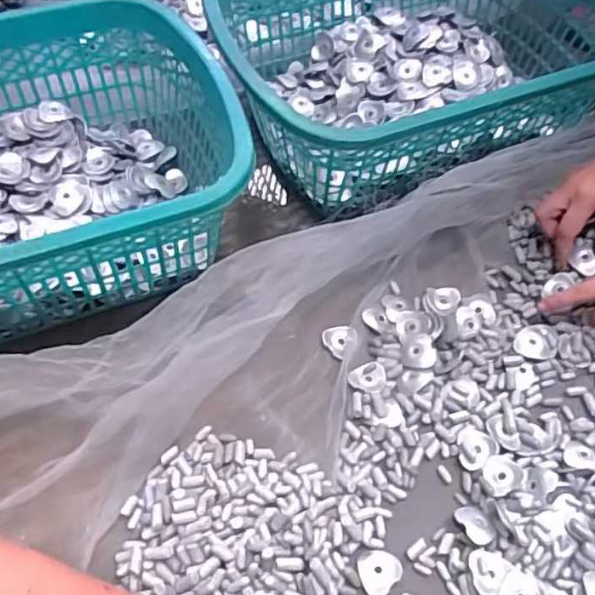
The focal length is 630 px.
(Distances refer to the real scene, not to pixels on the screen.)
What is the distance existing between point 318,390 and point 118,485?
0.650 ft

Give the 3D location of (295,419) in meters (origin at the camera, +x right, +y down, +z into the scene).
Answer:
(-0.001, 0.113, 0.581)

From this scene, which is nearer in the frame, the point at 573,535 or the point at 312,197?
the point at 573,535

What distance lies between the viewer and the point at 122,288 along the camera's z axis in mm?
629

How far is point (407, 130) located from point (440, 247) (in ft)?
0.539

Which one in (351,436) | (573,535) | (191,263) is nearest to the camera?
(573,535)

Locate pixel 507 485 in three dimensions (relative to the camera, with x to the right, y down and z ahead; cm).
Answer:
(17.7, 15.9, 52.4)

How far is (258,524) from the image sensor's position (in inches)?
19.89

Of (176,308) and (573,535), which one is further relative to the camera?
(176,308)

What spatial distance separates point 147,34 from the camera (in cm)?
70.9

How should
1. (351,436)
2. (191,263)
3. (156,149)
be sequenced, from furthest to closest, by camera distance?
(156,149), (191,263), (351,436)

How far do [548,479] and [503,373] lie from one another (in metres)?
0.113

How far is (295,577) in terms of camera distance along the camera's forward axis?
0.482 meters

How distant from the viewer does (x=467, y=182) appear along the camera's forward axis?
0.642 meters

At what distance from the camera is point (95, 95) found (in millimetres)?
765

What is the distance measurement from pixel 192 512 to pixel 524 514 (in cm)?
27.0

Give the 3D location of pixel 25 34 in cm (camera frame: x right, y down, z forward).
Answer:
(-28.9, -27.9, 68.8)

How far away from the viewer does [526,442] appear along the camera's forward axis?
0.558m

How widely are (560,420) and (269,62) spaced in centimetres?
57.3

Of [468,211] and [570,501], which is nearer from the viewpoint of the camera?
[570,501]

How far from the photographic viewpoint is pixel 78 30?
2.302 ft

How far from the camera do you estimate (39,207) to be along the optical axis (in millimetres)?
648

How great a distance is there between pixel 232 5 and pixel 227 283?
374 mm
